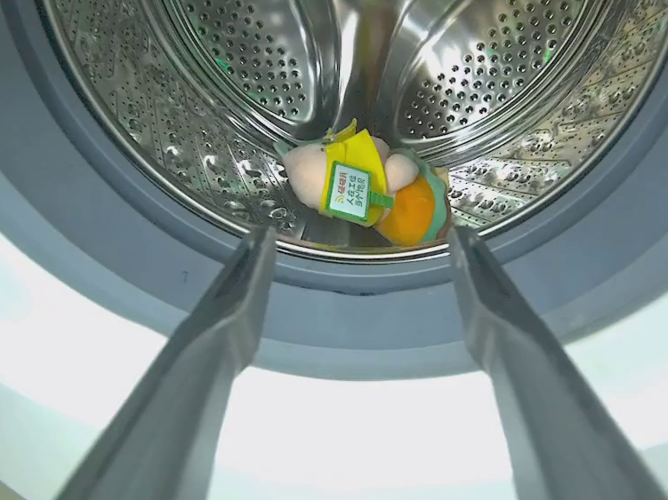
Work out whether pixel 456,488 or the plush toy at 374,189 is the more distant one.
The plush toy at 374,189
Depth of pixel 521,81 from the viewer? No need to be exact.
47 centimetres
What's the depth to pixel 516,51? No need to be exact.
45 centimetres
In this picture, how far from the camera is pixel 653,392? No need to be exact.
22 centimetres
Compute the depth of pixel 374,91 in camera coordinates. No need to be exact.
50 centimetres
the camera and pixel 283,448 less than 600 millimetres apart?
Yes
